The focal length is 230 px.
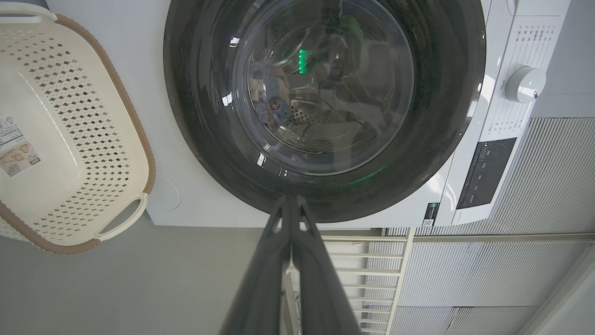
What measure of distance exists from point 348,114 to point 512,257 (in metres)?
1.70

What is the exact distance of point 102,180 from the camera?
397mm

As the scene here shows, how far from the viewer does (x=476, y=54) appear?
0.27 m

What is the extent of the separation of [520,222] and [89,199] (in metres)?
1.86

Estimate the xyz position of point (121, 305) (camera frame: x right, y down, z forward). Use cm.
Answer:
(-37.9, 31.2, 47.6)

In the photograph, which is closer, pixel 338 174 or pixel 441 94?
pixel 441 94

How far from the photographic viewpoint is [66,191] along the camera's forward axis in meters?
0.37

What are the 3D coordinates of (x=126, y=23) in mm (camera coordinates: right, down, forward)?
(-256, -209, 330)

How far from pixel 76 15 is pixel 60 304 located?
47.4 cm

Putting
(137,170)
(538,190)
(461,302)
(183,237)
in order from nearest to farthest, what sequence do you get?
1. (137,170)
2. (183,237)
3. (538,190)
4. (461,302)

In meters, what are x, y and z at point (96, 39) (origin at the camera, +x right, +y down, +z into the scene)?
(-0.313, -0.194, 0.342)

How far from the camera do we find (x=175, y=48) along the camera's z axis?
31.0 cm

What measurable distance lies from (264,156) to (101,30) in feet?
1.06

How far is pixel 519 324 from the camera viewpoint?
1.63 m

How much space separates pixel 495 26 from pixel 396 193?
0.26m

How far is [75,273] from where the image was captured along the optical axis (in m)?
0.39

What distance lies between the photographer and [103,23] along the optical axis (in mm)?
334

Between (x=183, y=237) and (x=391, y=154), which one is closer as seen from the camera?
(x=391, y=154)

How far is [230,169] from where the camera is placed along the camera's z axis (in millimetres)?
397

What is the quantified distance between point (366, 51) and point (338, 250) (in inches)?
51.68

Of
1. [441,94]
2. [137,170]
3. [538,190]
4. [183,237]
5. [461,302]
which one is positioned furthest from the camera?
[461,302]

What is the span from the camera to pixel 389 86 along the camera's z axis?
0.35m

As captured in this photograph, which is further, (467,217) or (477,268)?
(477,268)
